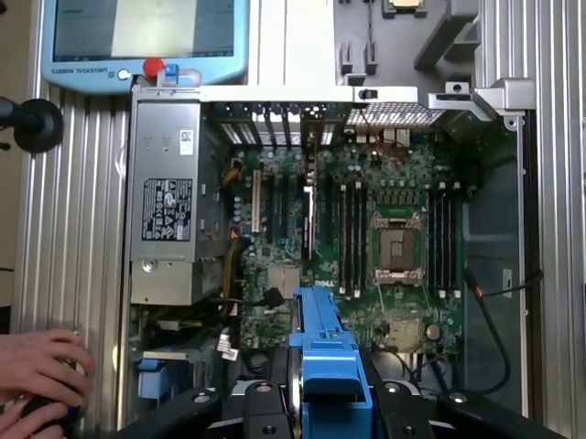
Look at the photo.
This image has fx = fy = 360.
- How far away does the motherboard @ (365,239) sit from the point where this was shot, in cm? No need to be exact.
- Close to 50 cm.
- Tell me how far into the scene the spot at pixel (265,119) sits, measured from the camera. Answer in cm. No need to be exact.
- Roughly 41 cm from the viewpoint.
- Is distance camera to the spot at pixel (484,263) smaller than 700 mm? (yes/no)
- yes
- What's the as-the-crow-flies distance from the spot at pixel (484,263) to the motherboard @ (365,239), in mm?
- Roughly 151 mm in a straight line.
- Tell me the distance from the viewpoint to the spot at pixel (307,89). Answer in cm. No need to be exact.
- It's 37 cm away.
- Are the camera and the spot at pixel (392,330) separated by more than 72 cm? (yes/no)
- no
